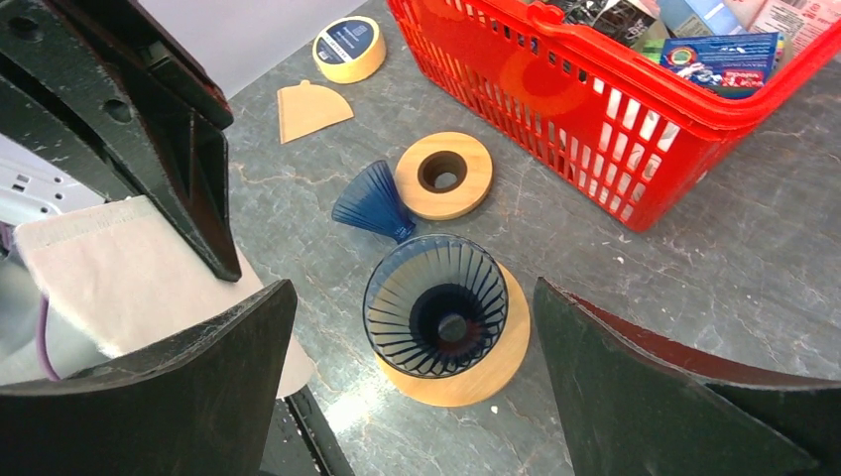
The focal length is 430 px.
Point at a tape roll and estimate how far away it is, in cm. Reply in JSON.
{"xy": [348, 45], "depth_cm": 63.9}
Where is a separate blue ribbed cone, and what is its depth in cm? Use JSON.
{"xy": [369, 208], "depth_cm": 48.4}
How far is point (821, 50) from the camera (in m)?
0.234
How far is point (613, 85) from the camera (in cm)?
27.9
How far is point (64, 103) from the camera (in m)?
0.152
